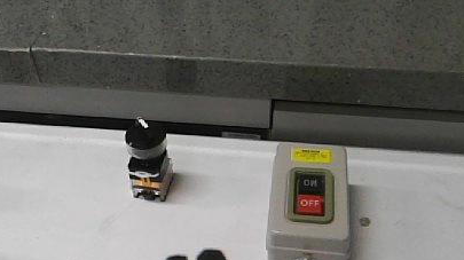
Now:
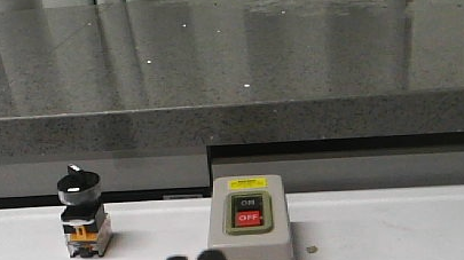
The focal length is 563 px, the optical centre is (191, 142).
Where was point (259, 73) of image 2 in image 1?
[336, 15]
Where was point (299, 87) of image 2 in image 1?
[378, 46]
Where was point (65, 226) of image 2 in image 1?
[132, 175]
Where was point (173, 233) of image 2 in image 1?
[232, 181]
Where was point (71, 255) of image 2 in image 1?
[135, 195]
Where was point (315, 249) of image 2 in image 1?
[368, 221]
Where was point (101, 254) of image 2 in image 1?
[162, 198]
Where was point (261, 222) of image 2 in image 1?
[322, 212]
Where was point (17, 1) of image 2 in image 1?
out of view
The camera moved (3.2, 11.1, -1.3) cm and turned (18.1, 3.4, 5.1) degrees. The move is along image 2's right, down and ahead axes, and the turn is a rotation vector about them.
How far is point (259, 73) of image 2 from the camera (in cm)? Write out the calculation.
Match in image 1: (336, 15)
Lens distortion: small
Without the rotation = (336, 15) rotated by (-18.1, -3.4, -5.1) degrees = (294, 185)
Disparity in y = 185 − 73 = 112 px
Pixels from centre = 185 − 142 = 43 px
Depth = (focal length × move down − pixels from centre × move ahead) / disparity = (563 × 11.1 − 43 × (-1.3)) / 112 = (6249.3 − (-55.9)) / 112 = 6305.2 / 112 = 56.3 cm
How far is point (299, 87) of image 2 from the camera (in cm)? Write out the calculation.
Match in image 1: (378, 46)
Lens distortion: small
Without the rotation = (378, 46) rotated by (-18.1, -3.4, -5.1) degrees = (339, 211)
Disparity in y = 211 − 87 = 124 px
Pixels from centre = 211 − 142 = 69 px
Depth = (focal length × move down − pixels from centre × move ahead) / disparity = (563 × 11.1 − 69 × (-1.3)) / 124 = (6249.3 − (-89.7)) / 124 = 6339 / 124 = 51.1 cm
